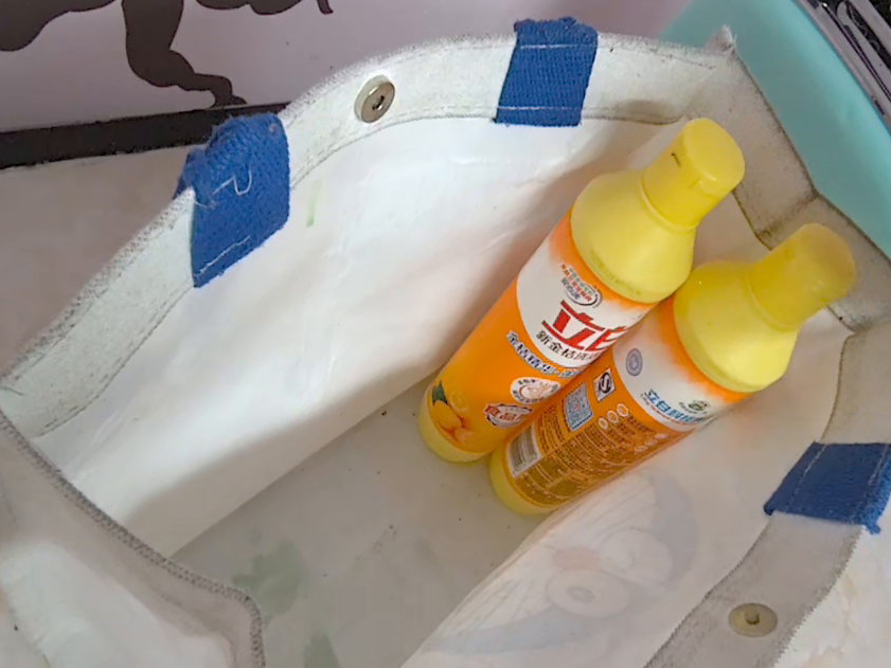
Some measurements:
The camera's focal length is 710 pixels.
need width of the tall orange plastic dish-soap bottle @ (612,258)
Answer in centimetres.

The tall orange plastic dish-soap bottle @ (612,258): about 5.1 cm.

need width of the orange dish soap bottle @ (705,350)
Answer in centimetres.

The orange dish soap bottle @ (705,350): about 4.9 cm.

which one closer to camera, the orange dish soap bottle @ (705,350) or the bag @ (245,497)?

That's the orange dish soap bottle.

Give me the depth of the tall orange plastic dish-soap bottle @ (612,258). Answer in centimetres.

Somewhere near 28.0 cm.

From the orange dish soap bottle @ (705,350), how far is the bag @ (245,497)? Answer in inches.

9.4 in

